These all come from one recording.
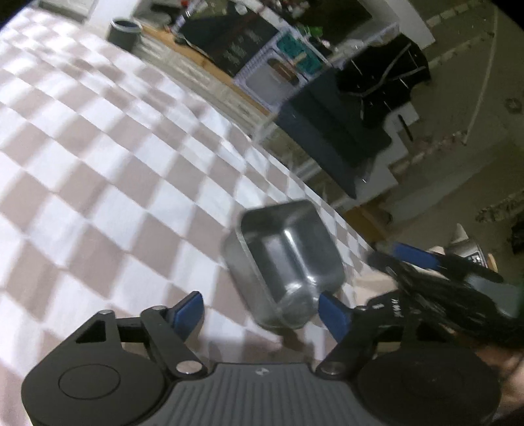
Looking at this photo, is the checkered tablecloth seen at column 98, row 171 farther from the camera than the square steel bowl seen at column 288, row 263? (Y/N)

N

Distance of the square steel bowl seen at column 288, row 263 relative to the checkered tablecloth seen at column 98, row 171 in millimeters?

216

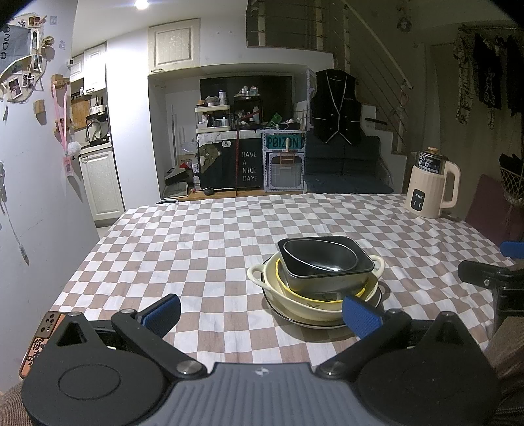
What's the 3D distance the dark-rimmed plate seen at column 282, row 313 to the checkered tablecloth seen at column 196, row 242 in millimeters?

308

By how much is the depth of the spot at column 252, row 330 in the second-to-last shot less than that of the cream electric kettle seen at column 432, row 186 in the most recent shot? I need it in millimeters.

429

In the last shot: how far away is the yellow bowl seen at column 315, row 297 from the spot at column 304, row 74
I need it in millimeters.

2256

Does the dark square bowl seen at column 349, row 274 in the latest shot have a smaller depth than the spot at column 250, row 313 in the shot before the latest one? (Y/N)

N

